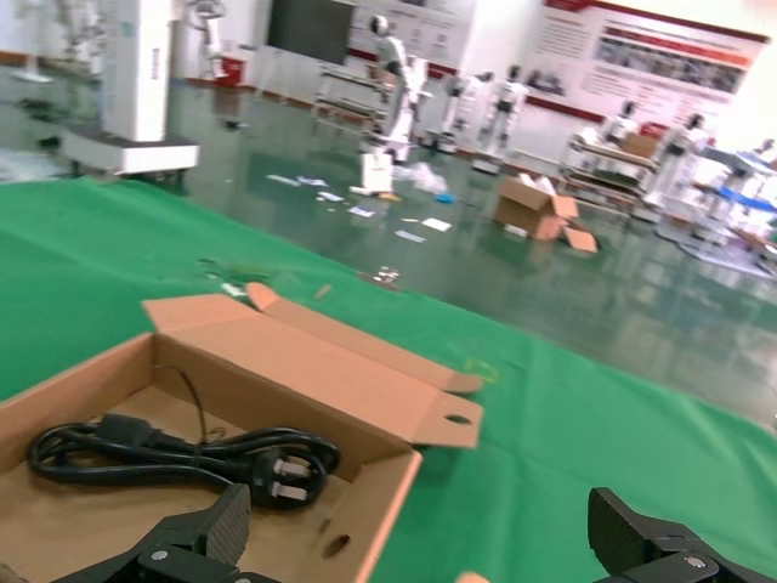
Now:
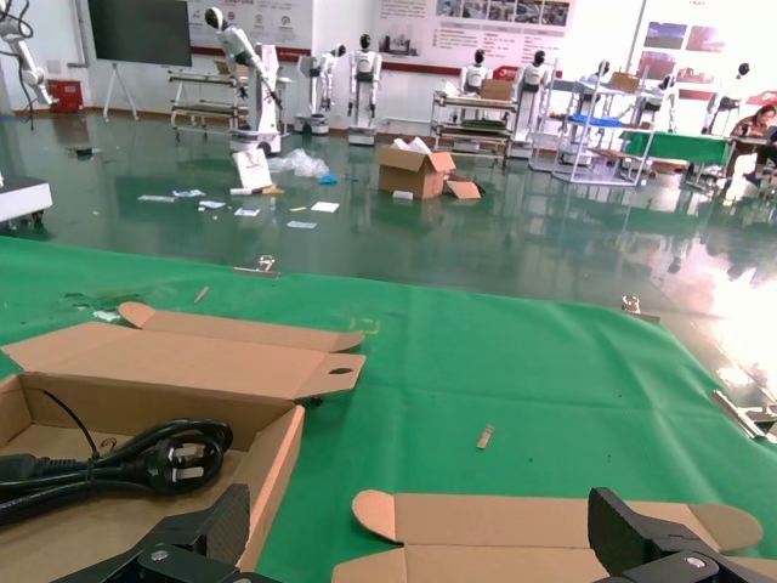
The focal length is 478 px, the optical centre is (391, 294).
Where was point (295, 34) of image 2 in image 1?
[447, 53]
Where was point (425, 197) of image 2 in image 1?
[538, 238]
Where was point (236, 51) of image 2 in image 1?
[388, 59]
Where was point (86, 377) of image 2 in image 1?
[212, 355]
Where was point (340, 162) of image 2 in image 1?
[459, 183]
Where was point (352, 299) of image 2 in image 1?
[470, 336]
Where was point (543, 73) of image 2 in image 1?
[696, 138]
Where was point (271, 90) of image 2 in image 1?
[411, 101]
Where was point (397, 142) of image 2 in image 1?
[523, 177]
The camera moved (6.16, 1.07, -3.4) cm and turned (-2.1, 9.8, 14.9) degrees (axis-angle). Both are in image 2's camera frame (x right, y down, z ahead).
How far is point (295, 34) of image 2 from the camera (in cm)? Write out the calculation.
Same point in image 1: (447, 53)
Lens distortion: small
With the camera's turn undone = (447, 53) rotated by (2.1, -9.8, -14.9) degrees = (298, 33)
Parallax in x = 298 - 295 = 3 px, too small to triangulate
Depth: about 565.0 cm
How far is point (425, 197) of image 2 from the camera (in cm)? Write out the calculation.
Same point in image 1: (538, 238)
Lens distortion: small
With the camera's turn undone = (538, 238) rotated by (2.1, -9.8, -14.9) degrees = (433, 198)
Parallax in x = 433 - 425 = 8 px, too small to triangulate
Depth: about 418.9 cm
